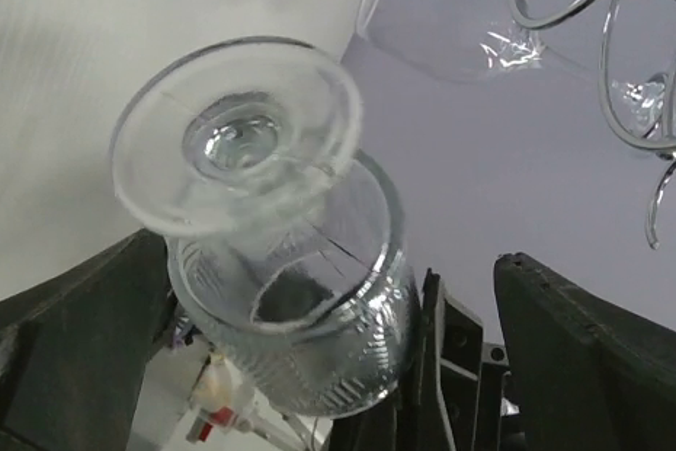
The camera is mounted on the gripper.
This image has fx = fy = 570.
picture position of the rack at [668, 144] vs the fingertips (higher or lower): higher
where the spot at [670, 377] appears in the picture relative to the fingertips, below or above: below
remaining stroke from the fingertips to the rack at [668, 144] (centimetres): 10.0
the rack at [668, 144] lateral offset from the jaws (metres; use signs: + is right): 0.145
